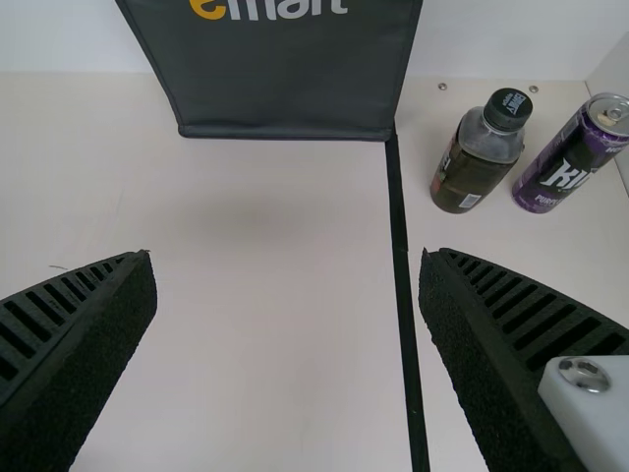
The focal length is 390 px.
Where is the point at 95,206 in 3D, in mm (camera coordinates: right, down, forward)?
(-284, -38, 495)

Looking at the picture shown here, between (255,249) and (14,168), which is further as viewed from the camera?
(14,168)

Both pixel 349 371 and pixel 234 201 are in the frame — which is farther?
pixel 234 201

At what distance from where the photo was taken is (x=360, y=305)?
0.44 meters

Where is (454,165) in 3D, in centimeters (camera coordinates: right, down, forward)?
(15.3, -7.7, 42.2)

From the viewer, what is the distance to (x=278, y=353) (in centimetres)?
42.0

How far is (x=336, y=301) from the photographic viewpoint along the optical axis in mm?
446

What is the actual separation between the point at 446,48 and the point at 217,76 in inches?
13.13

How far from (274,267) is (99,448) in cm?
25.4

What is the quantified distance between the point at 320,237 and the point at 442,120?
0.854 feet

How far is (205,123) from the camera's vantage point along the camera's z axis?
0.53 m

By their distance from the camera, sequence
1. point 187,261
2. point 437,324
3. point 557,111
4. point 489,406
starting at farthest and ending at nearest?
point 557,111, point 187,261, point 437,324, point 489,406

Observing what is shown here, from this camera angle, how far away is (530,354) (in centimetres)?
7.1

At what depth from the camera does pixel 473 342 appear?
0.08 m

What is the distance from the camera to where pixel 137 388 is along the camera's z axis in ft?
1.32

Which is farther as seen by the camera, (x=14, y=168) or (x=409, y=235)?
(x=14, y=168)

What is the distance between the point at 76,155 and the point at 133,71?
0.17 meters

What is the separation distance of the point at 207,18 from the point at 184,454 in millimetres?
432

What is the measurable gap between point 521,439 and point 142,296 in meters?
0.09

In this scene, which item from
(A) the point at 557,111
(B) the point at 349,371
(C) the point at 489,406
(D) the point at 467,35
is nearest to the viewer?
(C) the point at 489,406

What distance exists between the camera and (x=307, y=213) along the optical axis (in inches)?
19.41

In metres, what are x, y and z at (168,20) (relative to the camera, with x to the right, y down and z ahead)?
(-0.146, -0.214, 0.380)

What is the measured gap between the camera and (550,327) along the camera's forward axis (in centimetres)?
7.6
